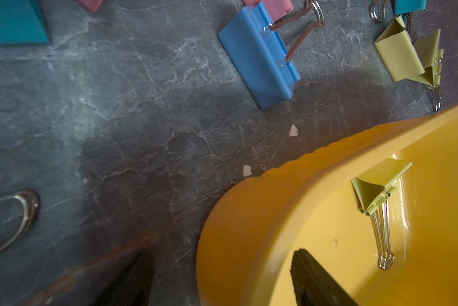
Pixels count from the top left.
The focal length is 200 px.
In the wrist camera image, what side-to-side and up-down translation aligns the tool tip with the blue clip at (251, 41)?
0.015 metres right; 0.086 metres up.

What would it take, sideways and vertically, for the arm to point at the yellow binder clip at (413, 61)?
0.186 metres right; 0.068 metres up.

if the hand moves 0.023 metres straight ahead, does it still fall short of the blue clip at (251, 41)
Yes.

